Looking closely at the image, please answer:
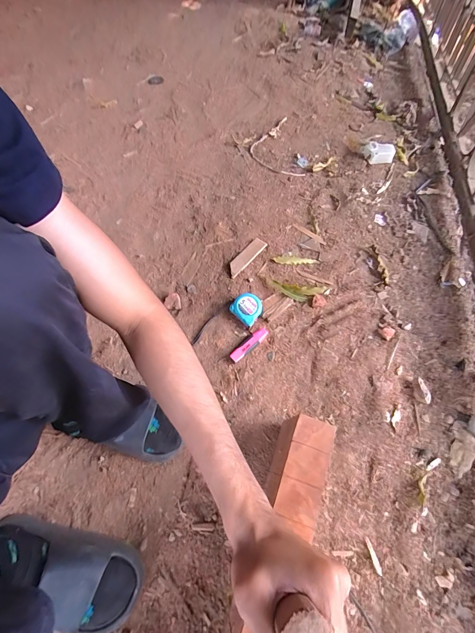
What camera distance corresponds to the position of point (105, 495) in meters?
0.521

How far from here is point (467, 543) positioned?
19.69 inches

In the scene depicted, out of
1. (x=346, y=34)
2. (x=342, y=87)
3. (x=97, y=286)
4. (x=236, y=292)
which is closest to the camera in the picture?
(x=97, y=286)

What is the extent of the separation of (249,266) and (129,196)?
1.511ft

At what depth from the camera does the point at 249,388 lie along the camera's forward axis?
0.605m

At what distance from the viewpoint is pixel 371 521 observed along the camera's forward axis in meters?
0.503

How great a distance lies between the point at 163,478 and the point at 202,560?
136 millimetres

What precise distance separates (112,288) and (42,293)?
0.342 feet

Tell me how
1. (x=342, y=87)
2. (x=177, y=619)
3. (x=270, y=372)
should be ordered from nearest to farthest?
(x=177, y=619), (x=270, y=372), (x=342, y=87)

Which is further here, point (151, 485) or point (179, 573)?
point (151, 485)

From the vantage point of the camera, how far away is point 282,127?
1071 mm

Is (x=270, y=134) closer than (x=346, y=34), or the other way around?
(x=270, y=134)

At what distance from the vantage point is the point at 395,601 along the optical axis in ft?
1.482

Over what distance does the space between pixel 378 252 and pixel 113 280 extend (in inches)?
27.89

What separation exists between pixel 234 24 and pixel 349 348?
6.201ft

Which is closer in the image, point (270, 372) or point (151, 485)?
point (151, 485)

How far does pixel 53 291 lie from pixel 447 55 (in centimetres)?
167.3

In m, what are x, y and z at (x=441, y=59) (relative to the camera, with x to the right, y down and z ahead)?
(0.833, -1.050, 1.225)

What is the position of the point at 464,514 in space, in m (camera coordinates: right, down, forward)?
(0.393, 0.344, 0.520)

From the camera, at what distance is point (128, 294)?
332 mm

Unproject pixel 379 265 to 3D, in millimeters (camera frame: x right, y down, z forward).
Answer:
(362, -130, 763)

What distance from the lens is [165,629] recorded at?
0.432 meters

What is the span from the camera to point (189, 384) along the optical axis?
1.075ft
